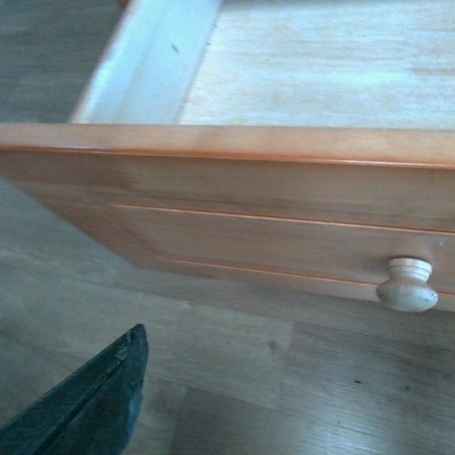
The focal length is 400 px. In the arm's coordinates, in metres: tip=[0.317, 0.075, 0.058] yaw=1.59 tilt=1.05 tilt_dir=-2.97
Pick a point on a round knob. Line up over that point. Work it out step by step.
Round knob: at (408, 284)
Spot straight below the gripper: (368, 437)
Error right in the image ~ 0.033 m
Error up in the image ~ 0.037 m
Image right, in the arm's axes = (cos(yaw), sin(yaw)) = (cos(1.59), sin(1.59)) = (-0.019, 1.000)
Image up, in the arm's axes = (-sin(yaw), cos(yaw)) = (-1.000, -0.019)
Move = error right * image right + error up * image up = 0.033 * (-0.019, 1.000) + 0.037 * (-1.000, -0.019) = (-0.038, 0.032) m
Goal = tip + move = (0.317, 0.075) + (-0.038, 0.032) = (0.279, 0.107) m
Length of the move = sqrt((-0.038)**2 + 0.032**2) = 0.050 m
Lined up before moving (within 0.02 m)? 0.050 >= 0.02, so no
